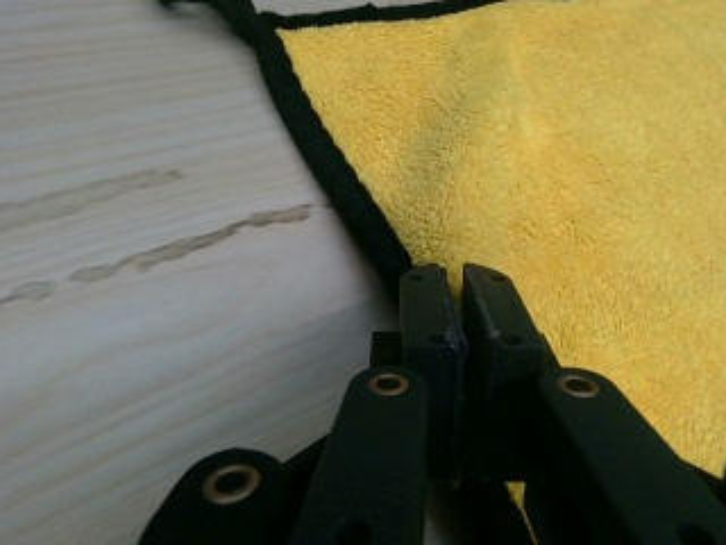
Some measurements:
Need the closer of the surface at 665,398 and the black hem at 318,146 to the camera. surface at 665,398
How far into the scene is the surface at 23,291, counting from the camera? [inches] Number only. 5.0
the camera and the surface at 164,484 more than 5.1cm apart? yep
